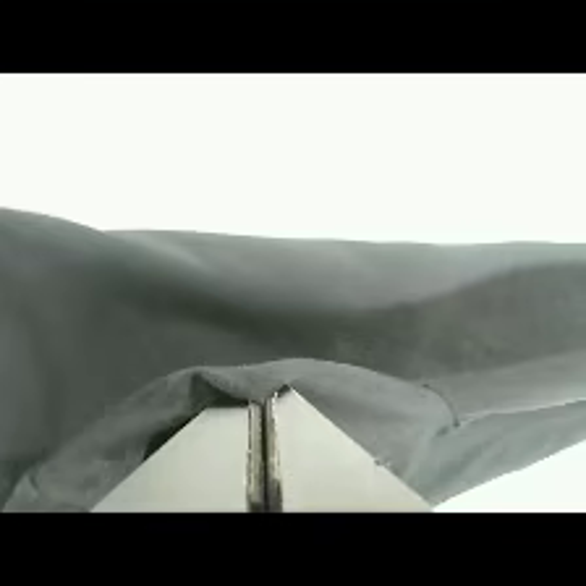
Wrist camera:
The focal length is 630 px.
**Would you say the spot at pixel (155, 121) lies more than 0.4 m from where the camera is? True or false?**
False

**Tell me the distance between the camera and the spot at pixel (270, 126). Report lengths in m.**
0.253 m

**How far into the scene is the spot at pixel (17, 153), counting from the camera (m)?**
0.194 m

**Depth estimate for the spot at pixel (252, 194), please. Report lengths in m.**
0.257 m

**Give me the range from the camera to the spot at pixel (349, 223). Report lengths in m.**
0.298 m

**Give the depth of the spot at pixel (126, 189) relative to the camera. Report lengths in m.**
0.222 m

